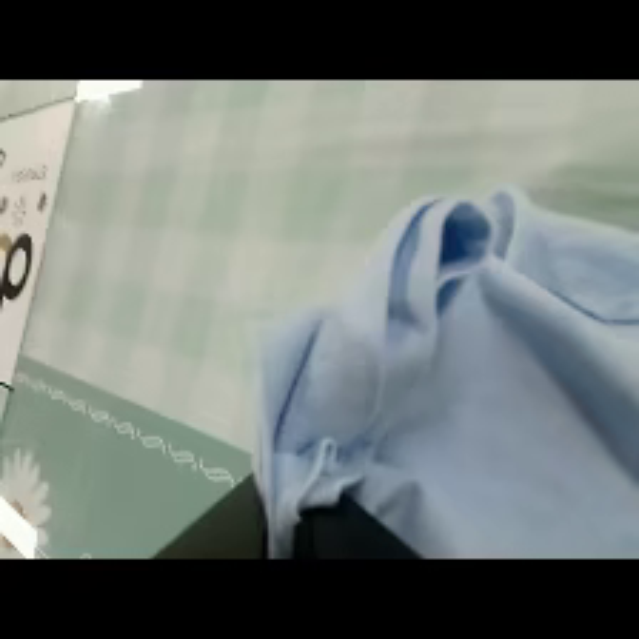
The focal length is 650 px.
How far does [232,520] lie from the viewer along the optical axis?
0.15m

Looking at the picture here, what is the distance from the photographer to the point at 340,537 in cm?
14.1
